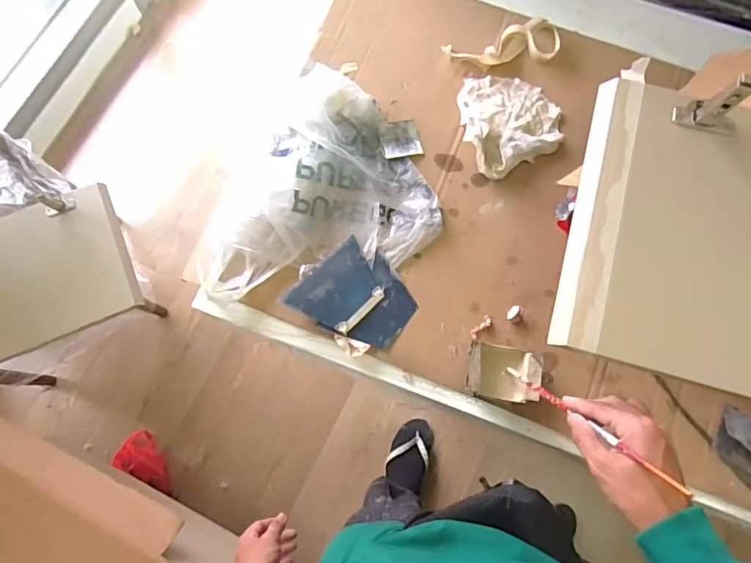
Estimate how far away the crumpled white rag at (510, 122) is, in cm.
74.6
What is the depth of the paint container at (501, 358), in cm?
65.3
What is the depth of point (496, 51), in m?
0.762
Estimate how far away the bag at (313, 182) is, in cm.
71.1
